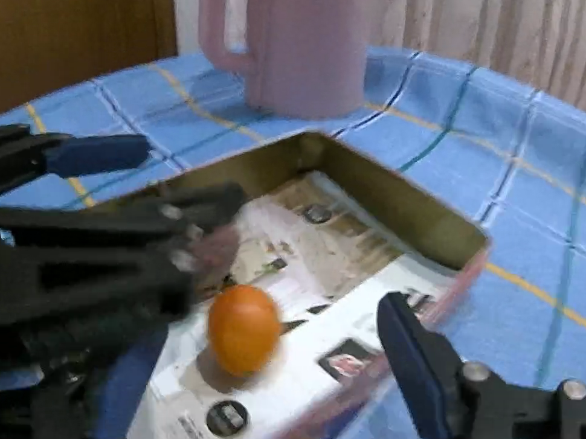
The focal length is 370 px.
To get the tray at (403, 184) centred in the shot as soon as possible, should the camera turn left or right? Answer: Right
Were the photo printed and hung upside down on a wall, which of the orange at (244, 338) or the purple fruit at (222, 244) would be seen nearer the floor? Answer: The purple fruit
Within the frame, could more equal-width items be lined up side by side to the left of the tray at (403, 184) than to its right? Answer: Yes
